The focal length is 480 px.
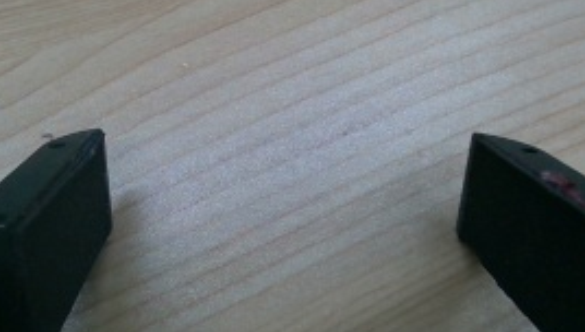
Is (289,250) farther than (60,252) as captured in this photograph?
Yes

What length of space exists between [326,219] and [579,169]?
0.064 meters

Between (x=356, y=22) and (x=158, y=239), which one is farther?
(x=356, y=22)

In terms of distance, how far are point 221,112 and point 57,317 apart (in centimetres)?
6.4

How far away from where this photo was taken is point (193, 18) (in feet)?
0.429

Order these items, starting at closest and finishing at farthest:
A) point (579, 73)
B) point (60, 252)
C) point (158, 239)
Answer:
point (60, 252) < point (158, 239) < point (579, 73)

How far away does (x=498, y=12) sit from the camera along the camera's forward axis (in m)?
0.142

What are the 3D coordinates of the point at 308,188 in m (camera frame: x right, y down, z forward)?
(0.004, 0.005, 0.114)

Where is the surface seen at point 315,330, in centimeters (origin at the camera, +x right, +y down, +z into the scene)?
(0.4, 3.4, 10.2)

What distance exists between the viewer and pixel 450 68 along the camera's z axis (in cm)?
13.2

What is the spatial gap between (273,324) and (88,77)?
0.078 meters

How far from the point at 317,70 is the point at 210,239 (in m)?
0.053

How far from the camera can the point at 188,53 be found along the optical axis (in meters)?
0.126

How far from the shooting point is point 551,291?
0.077m

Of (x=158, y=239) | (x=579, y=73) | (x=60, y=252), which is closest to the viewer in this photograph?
(x=60, y=252)

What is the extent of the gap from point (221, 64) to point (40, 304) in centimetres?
7.9

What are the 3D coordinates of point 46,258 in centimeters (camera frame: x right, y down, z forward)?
(-3.6, 1.3, 6.6)

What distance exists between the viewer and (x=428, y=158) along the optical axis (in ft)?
0.396

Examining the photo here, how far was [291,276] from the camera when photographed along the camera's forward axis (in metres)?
0.106

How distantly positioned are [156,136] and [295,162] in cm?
3.5

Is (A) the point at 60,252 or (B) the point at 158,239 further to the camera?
(B) the point at 158,239

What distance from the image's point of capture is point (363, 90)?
12.6 centimetres

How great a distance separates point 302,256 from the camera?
10.8 cm
